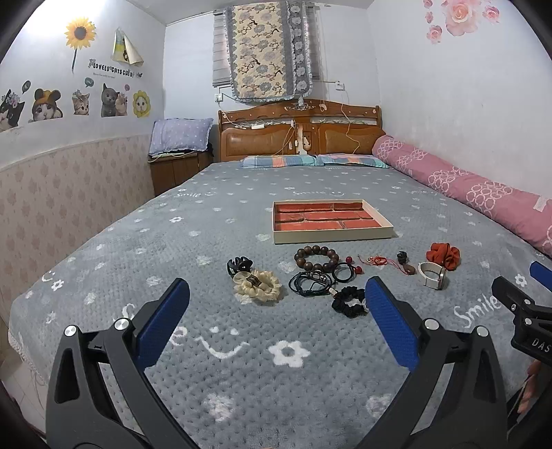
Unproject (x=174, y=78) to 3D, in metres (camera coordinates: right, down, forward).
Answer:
(-1.221, -1.694, 1.937)

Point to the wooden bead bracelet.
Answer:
(316, 257)

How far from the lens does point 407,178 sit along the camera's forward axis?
4.223ft

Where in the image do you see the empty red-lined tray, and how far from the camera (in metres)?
(331, 221), 0.645 metres

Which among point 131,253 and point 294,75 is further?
point 294,75

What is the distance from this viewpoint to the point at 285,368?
217 mm

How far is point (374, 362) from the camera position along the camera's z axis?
0.682 ft

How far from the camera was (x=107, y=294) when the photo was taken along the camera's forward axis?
1.004ft

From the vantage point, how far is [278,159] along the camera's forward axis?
1751 millimetres

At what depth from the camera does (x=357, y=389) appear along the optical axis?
17.6 centimetres

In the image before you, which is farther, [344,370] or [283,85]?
[283,85]

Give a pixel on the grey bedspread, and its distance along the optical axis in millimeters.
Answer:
(242,380), 200 millimeters

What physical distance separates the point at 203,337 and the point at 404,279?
38.4 centimetres

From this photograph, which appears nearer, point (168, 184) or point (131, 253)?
point (131, 253)

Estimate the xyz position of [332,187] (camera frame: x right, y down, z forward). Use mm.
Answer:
(290, -165, 1060)

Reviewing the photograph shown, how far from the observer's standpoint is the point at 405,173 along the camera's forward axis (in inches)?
54.22

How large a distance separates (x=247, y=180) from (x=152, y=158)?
4.381ft

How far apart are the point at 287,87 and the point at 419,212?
186.2cm

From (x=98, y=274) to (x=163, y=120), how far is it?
217.3 cm

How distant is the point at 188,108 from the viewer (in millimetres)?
2087
